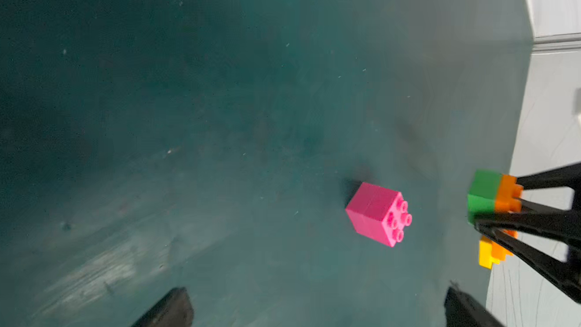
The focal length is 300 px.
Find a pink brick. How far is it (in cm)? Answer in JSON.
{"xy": [378, 213], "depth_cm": 23.0}
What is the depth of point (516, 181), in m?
0.238
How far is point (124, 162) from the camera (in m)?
0.130
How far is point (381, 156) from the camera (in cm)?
27.8
